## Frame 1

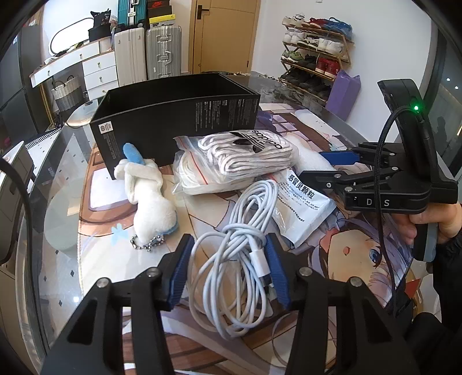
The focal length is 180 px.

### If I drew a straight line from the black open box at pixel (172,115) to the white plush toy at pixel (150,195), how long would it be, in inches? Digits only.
3.0

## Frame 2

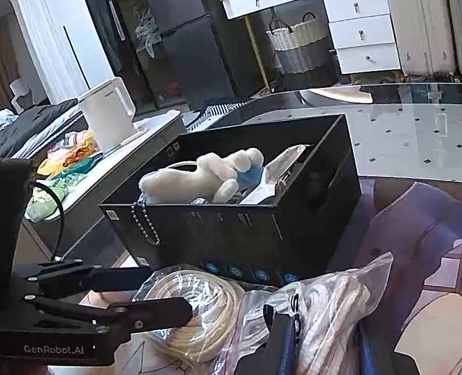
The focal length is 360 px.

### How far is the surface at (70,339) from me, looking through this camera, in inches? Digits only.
6.1

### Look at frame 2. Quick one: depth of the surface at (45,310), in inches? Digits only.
7.1

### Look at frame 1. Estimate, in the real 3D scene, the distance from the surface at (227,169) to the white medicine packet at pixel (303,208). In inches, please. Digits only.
3.3

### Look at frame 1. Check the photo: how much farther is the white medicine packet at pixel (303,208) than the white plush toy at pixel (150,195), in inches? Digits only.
1.0

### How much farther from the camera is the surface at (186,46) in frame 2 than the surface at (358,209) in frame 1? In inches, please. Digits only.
89.6

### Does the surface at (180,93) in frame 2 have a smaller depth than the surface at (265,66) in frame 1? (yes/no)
no

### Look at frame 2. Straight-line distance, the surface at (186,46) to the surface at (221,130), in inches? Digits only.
89.9

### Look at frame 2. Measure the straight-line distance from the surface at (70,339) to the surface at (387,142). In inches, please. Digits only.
14.2

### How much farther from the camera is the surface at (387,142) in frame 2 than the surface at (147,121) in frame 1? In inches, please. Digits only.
9.1

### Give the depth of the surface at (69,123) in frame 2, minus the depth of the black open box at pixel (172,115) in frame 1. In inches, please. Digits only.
68.1

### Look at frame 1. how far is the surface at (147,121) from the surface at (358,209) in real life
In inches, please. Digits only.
8.0

